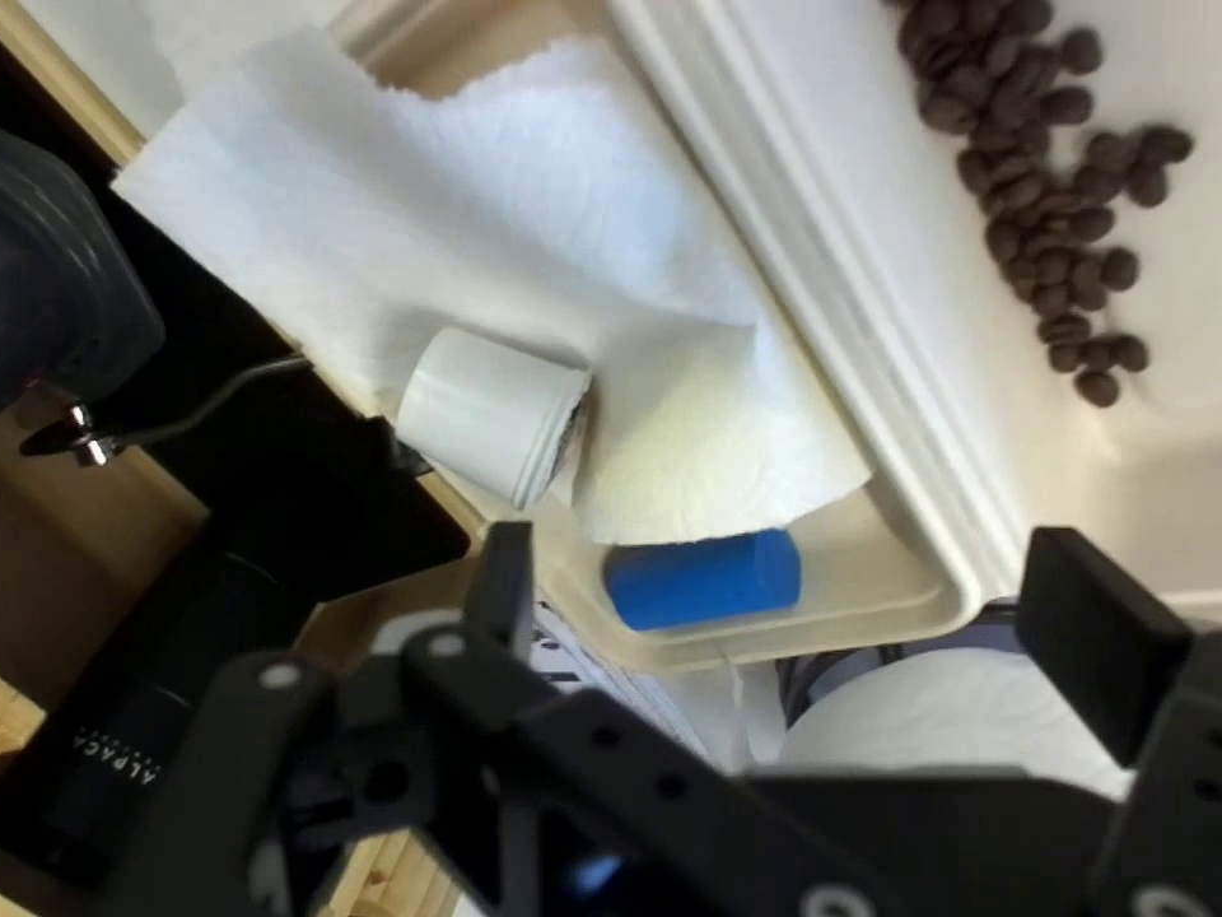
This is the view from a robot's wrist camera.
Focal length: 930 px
- the K-cup at 489,415 broader than 70 millimeters
Yes or no?
- No
- Is the beige take-away food container at 885,422 or is the white paper sheet at 542,217 the farther one from the camera?
- The beige take-away food container
